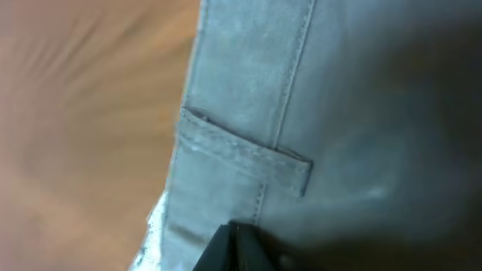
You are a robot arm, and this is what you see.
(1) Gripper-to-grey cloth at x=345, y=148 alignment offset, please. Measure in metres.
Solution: Right: 0.032 m, up: 0.035 m
